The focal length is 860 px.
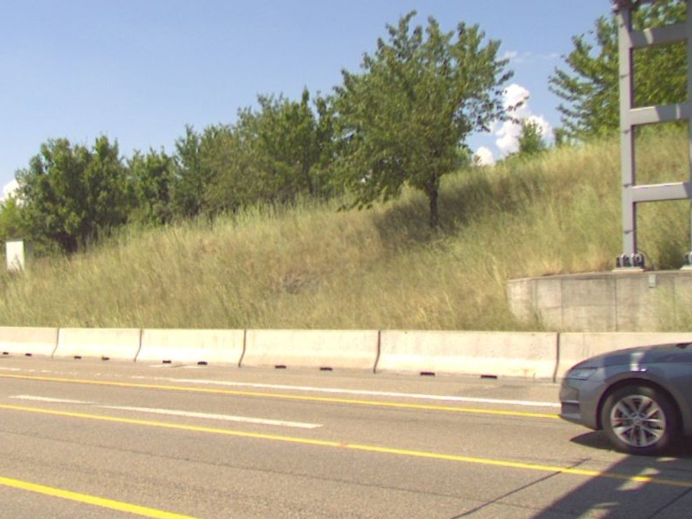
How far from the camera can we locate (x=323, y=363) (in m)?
18.1

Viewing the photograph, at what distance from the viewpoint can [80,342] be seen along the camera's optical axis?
2269cm

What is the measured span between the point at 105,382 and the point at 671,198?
11660 millimetres

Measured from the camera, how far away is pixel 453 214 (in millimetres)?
24656

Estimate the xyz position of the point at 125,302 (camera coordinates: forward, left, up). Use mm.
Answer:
(27477, 7176, -1356)

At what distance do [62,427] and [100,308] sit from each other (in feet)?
58.2

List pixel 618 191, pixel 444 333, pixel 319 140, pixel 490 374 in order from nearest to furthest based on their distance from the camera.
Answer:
pixel 490 374 < pixel 444 333 < pixel 618 191 < pixel 319 140

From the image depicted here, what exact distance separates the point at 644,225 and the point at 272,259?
1079 centimetres

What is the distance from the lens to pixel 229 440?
945 centimetres

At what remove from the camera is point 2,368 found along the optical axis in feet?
70.4

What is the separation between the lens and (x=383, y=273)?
23399mm

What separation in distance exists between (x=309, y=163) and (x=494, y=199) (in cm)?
787

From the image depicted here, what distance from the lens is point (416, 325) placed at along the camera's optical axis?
19.7m

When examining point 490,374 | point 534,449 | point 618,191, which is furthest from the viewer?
point 618,191

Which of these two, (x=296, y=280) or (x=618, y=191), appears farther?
(x=296, y=280)

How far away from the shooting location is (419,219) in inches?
975

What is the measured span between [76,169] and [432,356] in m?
21.8

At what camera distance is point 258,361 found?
19.1 metres

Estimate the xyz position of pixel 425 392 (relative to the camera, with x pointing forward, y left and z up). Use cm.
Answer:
(1489, -129, -218)

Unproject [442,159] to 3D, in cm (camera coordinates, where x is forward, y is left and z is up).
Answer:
(2300, -238, 247)

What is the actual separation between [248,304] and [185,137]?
2798 cm

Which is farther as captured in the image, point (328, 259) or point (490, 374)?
point (328, 259)

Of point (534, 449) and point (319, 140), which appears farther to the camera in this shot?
point (319, 140)
